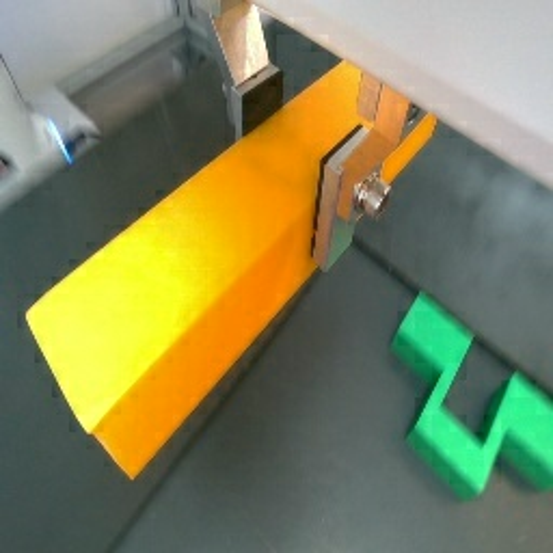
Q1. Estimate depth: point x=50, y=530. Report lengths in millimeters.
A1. About 276mm.

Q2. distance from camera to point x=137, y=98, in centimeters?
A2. About 57.0cm.

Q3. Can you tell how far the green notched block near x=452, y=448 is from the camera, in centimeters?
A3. About 28.8cm.

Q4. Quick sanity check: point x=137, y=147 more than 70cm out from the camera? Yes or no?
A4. No.

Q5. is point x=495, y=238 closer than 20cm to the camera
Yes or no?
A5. No.

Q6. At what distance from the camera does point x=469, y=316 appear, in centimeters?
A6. About 37.1cm.

